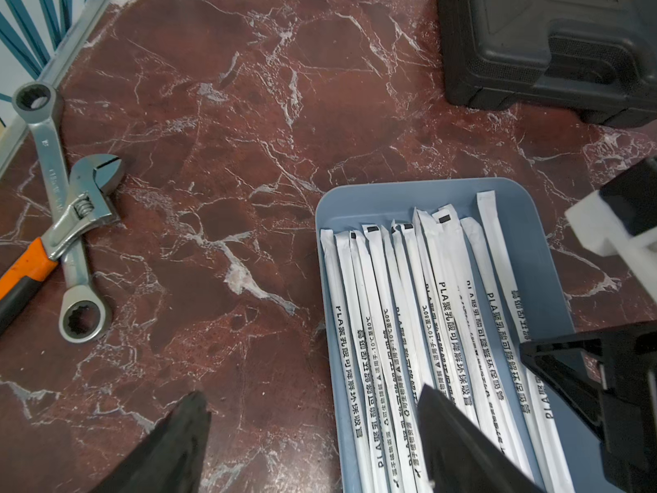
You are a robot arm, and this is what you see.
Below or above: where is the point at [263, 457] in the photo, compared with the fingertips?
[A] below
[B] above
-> A
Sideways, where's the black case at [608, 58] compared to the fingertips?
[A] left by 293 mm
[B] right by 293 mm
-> B
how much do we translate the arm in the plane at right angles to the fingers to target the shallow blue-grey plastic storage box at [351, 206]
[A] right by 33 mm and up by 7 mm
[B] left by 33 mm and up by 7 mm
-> A
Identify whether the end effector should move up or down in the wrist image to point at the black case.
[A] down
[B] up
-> B
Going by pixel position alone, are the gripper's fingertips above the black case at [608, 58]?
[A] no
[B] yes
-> A
